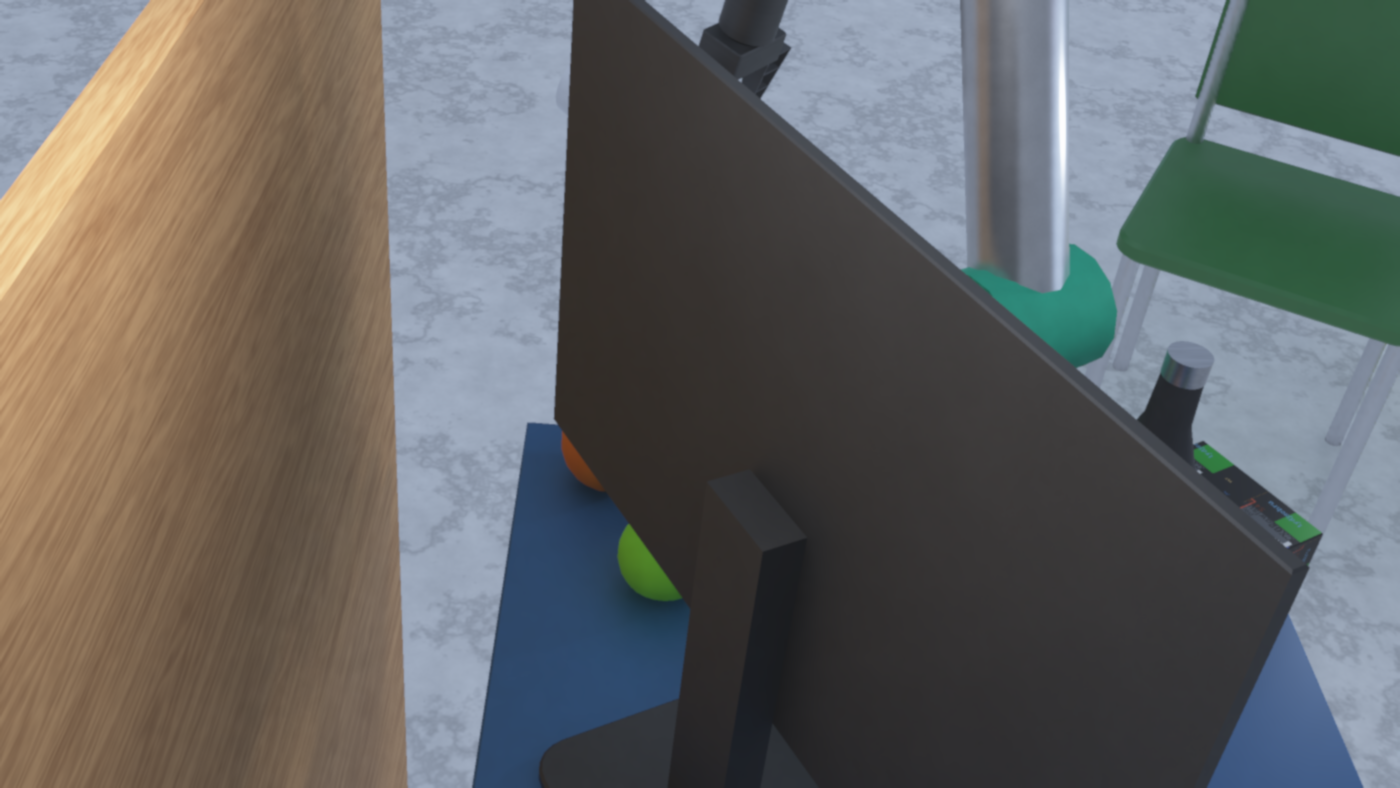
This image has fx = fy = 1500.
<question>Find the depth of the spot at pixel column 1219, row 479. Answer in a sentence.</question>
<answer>The spot at pixel column 1219, row 479 lies at roughly 111.1 centimeters from the camera.</answer>
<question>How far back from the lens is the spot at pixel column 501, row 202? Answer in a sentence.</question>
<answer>Seen from the camera, the spot at pixel column 501, row 202 lies at a depth of 297.5 centimeters.</answer>
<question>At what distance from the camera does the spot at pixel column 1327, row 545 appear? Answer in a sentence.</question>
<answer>In this image, the depth of the spot at pixel column 1327, row 545 is roughly 237.3 centimeters.</answer>
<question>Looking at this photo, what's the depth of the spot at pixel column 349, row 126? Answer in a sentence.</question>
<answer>The spot at pixel column 349, row 126 is at a depth of 93.8 centimeters.</answer>
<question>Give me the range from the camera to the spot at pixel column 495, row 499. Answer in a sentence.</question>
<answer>The spot at pixel column 495, row 499 has a depth from the camera of 227.2 centimeters.</answer>
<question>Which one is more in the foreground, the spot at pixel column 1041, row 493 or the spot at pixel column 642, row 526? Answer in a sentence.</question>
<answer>Between the spot at pixel column 642, row 526 and the spot at pixel column 1041, row 493, the nearer to the camera turns out to be the spot at pixel column 1041, row 493.</answer>
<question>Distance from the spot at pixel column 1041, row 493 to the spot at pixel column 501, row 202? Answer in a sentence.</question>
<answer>The vector from the spot at pixel column 501, row 202 to the spot at pixel column 1041, row 493 has a length of 250.9 centimeters.</answer>
